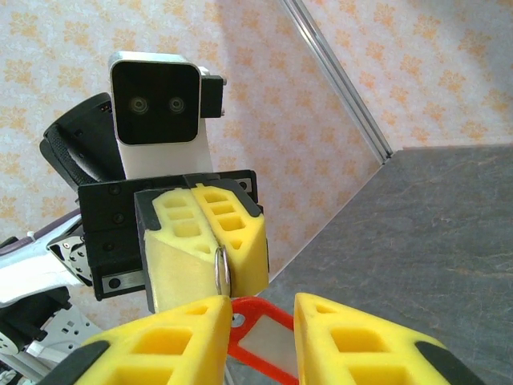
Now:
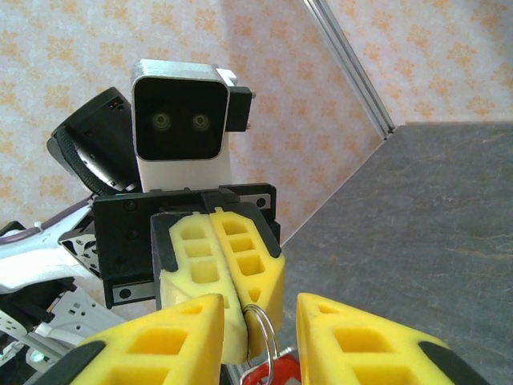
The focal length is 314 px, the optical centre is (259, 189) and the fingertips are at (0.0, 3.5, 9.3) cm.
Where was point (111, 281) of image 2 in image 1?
[100, 269]
